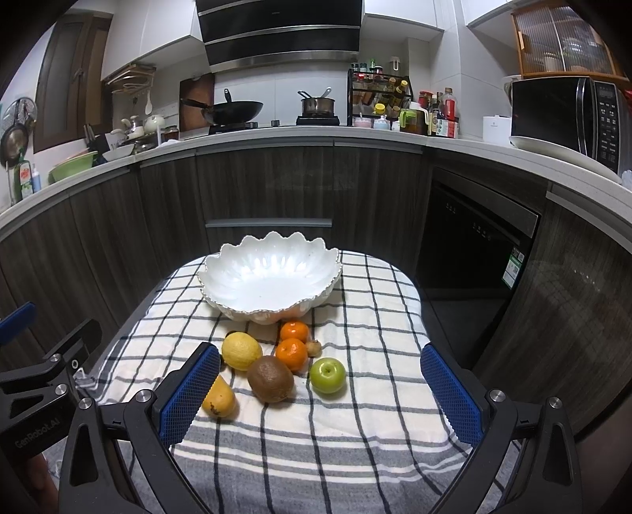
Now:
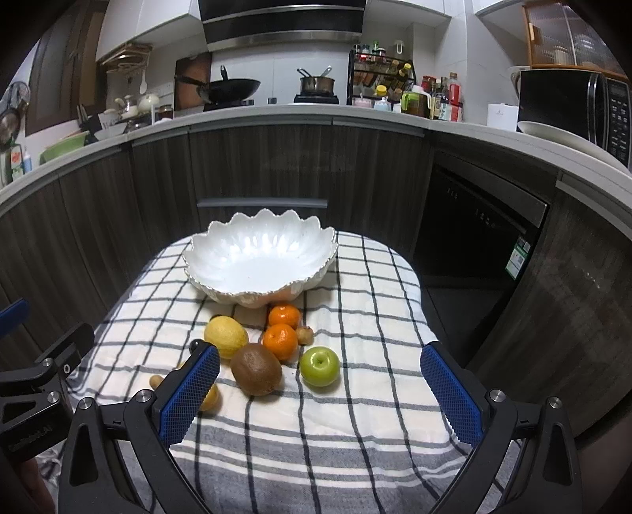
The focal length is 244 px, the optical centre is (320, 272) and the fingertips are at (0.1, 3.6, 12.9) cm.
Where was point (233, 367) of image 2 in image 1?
[249, 377]
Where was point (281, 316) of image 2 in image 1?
[292, 332]
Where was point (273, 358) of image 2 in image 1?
[285, 368]
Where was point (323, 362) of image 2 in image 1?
[330, 371]
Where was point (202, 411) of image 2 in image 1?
[220, 417]
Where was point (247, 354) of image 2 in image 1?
[262, 365]
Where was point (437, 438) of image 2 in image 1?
[436, 438]
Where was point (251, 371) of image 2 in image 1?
[265, 380]
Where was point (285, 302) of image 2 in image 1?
[295, 318]
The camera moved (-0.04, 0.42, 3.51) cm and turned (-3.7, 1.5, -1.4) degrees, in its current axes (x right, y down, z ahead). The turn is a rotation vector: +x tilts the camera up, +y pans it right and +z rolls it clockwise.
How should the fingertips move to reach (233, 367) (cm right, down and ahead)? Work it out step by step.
In image 1: (249, 377)
Lens distortion: too large to triangulate
Depth ≈ 25.0 cm
Right of the camera ≈ -9.9 cm
Down from the camera ≈ 10.8 cm
From the fingertips = (right, down, depth) - fingertips = (-9.9, 10.8, 25.0) - (0.1, 3.6, 12.9) = (-10.0, 7.2, 12.1) cm
Between the fingers? no
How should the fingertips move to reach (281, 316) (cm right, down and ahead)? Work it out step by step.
In image 1: (292, 332)
Lens distortion: small
Without the rotation = (292, 332) rotated by (3.7, -1.5, 1.4) degrees = (285, 315)
Disparity in x = 285 - 281 = 4 px, too small to triangulate
Depth ≈ 33.4 cm
Right of the camera ≈ -5.4 cm
Down from the camera ≈ 6.3 cm
From the fingertips = (right, down, depth) - fingertips = (-5.4, 6.3, 33.4) - (0.1, 3.6, 12.9) = (-5.5, 2.7, 20.5) cm
Between the fingers? no
